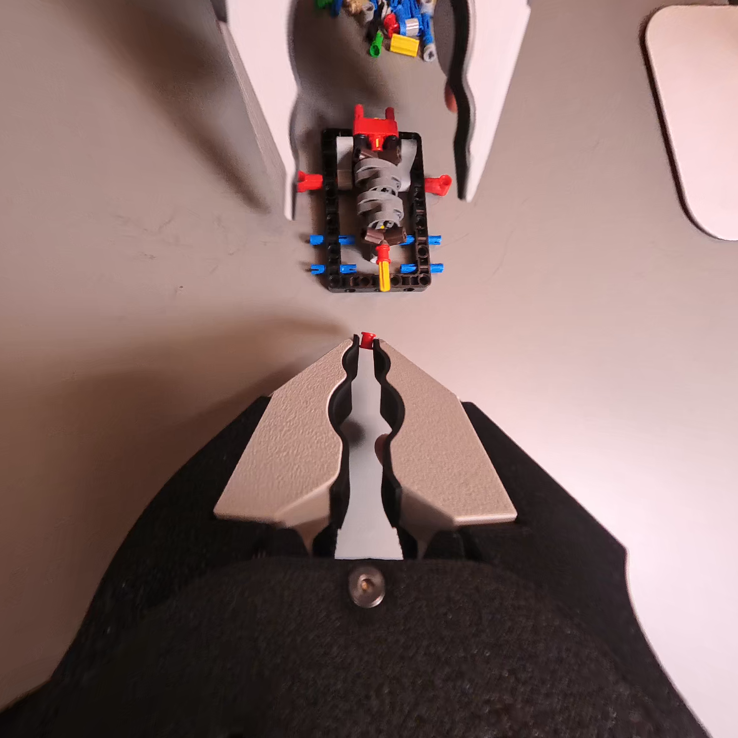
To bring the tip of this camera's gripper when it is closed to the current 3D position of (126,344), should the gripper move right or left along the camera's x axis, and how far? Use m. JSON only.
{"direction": "left", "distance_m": 0.121}

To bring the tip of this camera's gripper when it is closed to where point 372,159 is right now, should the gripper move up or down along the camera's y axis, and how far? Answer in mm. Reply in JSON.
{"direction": "up", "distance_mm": 86}

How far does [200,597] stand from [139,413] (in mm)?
136

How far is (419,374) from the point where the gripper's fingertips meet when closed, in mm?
51

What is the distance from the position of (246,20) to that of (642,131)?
9.71 inches

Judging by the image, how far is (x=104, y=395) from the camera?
151mm

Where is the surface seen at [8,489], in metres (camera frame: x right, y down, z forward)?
(-0.165, 0.055, 0.142)

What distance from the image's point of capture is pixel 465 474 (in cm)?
7.2

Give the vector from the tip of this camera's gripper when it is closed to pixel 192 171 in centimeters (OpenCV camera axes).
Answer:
(-9.6, -9.2, 1.5)

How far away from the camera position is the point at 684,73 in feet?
0.682

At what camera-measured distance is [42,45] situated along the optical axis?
0.165m

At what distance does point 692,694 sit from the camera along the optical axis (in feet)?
0.548

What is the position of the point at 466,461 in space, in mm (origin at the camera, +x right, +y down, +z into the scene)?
(24, 23, 75)

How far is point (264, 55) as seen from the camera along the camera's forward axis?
0.343 feet

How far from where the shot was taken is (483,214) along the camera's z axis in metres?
0.184

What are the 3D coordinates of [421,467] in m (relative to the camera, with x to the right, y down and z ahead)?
(0.013, 0.024, 0.074)

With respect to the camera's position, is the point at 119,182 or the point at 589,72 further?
the point at 589,72

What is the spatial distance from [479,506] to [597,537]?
0.022m

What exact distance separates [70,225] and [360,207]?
0.485 feet

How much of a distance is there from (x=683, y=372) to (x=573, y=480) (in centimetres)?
9.8

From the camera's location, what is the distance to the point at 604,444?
0.581 feet

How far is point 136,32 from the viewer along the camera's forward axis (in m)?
0.172

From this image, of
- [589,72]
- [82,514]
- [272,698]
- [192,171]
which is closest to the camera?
[272,698]

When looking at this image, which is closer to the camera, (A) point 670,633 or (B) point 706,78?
(A) point 670,633

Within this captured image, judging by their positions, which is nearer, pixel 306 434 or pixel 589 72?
pixel 306 434

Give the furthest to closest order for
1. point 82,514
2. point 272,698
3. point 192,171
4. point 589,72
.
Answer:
point 589,72
point 192,171
point 82,514
point 272,698

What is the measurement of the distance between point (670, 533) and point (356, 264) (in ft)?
0.768
